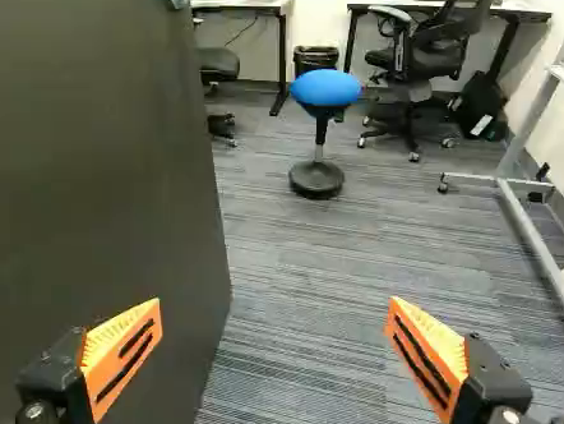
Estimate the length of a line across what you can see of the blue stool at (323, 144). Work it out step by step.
True span ≈ 60.8 cm
Endpoints: (323, 197), (325, 69)
Span in the image = √((325 − 323)² + (197 − 69)²) = 128 px
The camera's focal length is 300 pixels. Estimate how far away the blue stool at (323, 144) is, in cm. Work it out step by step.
Depth = focal length × true span ÷ span in the image = 300 × 60.8 ÷ 128 = 142.5 cm
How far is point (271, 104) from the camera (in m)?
2.740
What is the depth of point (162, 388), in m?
0.649
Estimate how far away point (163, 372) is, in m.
0.646
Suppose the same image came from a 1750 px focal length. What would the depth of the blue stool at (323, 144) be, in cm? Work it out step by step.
Depth = focal length × true span ÷ span in the image = 1750 × 60.8 ÷ 128 = 831.2 cm
